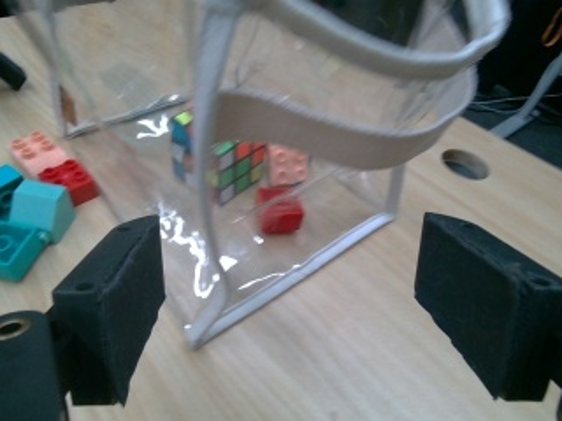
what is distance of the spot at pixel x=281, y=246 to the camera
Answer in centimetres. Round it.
30 cm or so.
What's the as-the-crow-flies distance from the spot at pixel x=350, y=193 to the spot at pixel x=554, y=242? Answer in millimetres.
It comes to 183 mm.
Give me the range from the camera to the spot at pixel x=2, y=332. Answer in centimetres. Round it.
Close to 6 cm.
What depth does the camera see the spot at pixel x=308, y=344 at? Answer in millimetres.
Approximately 247 mm.
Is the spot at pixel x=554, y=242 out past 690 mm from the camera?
nope
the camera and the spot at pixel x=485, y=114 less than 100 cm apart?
nope
